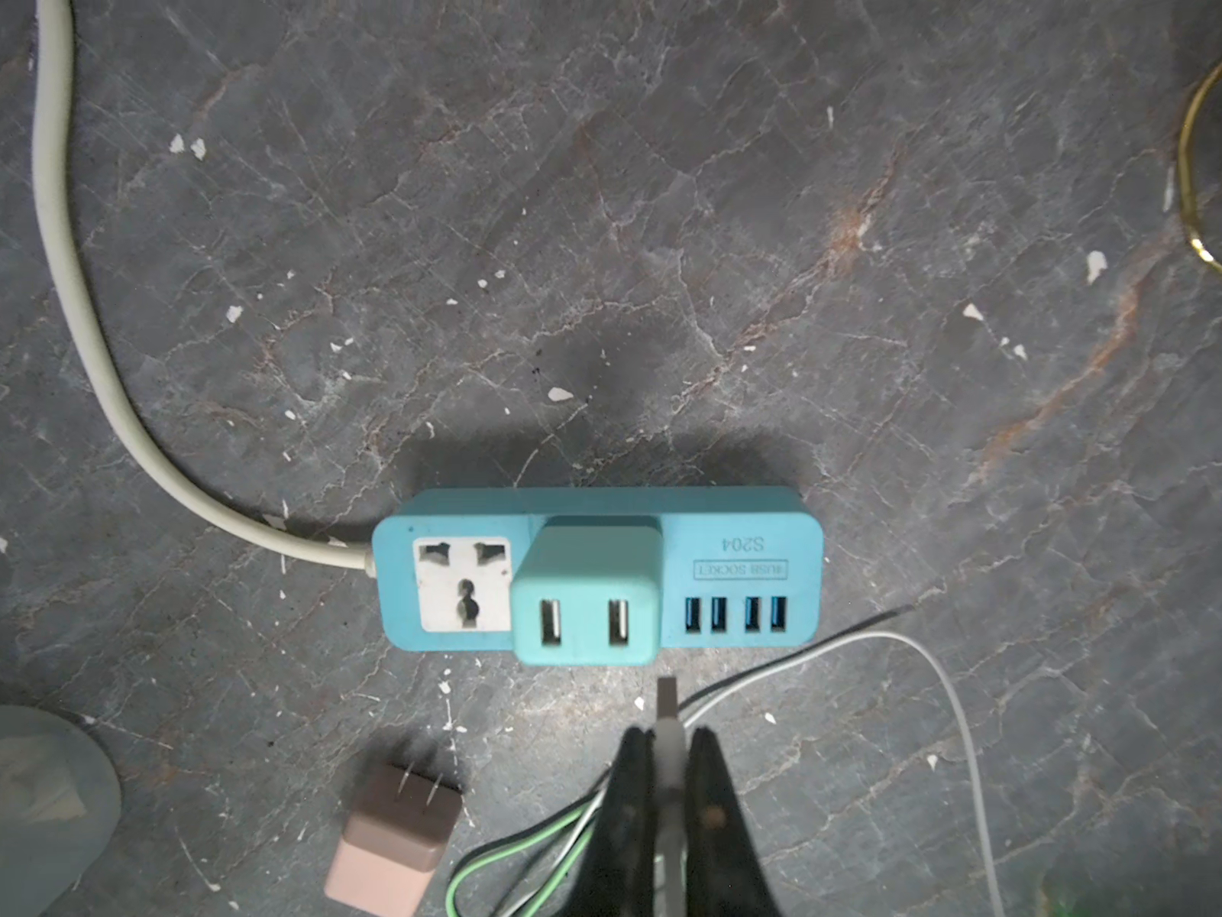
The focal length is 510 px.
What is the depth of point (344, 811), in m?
0.237
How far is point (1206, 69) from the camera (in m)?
0.182
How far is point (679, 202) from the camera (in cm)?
18.7
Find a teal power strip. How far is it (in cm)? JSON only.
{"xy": [560, 575], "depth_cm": 13.6}
